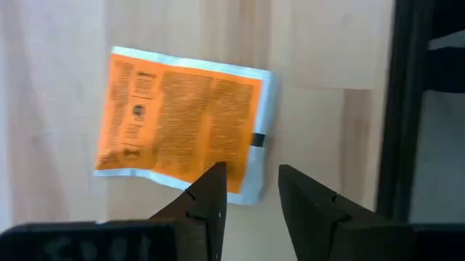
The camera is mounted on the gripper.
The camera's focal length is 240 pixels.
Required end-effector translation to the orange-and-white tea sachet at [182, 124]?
0.036m to the left, 0.020m up and 0.012m forward
